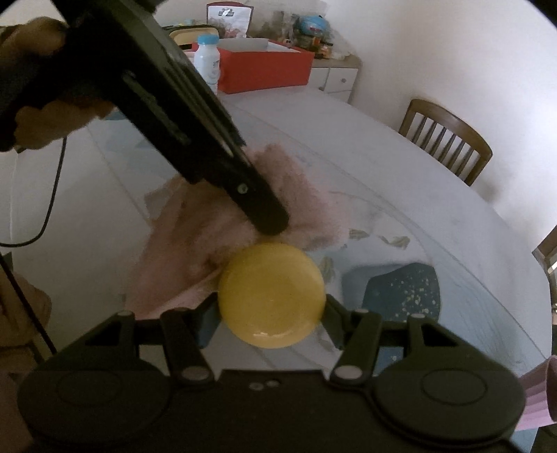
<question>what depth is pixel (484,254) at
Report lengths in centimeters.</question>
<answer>about 34.8 centimeters</answer>
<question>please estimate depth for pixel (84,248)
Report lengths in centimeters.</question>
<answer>about 23.4 centimeters</answer>
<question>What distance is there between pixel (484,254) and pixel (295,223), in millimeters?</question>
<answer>about 410 millimeters</answer>
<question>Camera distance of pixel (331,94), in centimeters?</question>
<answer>about 105.8 centimeters</answer>
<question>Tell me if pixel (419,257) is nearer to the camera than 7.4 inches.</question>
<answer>no</answer>
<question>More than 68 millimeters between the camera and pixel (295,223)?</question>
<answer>yes</answer>
